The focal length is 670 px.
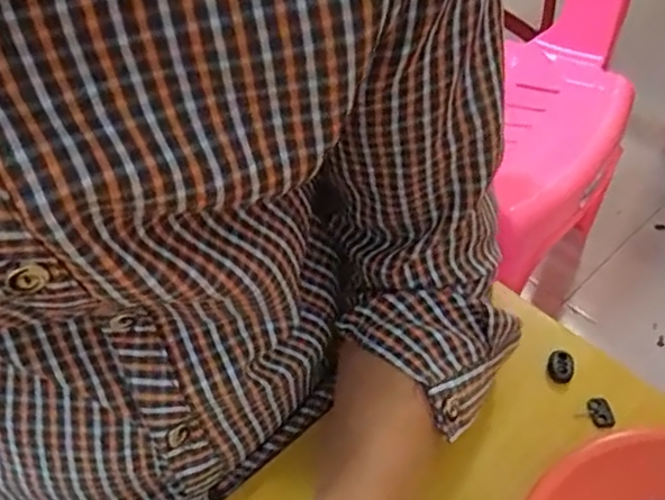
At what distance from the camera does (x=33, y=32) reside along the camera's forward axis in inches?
7.20

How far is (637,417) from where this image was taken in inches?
14.85

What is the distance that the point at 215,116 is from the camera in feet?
0.711

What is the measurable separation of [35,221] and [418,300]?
195 millimetres

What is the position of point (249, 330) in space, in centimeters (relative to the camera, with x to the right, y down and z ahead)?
(-3.9, 3.9, 32.1)

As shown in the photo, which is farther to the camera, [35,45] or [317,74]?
[317,74]

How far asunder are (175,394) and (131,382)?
20mm

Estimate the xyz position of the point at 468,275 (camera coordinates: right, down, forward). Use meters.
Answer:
(0.072, 0.014, 0.352)

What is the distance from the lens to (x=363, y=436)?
0.292 m

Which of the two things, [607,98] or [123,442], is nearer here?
[123,442]

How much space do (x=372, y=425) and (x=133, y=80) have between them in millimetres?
177

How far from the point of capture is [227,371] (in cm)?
31.2

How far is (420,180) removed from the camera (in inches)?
11.73

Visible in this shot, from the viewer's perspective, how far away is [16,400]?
1.016 feet

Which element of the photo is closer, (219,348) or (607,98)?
(219,348)

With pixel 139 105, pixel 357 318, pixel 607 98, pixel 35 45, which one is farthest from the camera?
pixel 607 98

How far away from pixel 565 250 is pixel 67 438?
95.0cm

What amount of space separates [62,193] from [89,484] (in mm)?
188

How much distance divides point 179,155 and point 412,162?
11.3cm

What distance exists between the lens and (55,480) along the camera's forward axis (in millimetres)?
320

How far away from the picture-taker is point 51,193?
0.627ft

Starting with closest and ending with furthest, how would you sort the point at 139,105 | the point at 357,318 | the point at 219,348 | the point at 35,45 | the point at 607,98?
the point at 35,45 → the point at 139,105 → the point at 219,348 → the point at 357,318 → the point at 607,98

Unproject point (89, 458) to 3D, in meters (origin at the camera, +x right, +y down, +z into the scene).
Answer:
(-0.114, 0.098, 0.316)
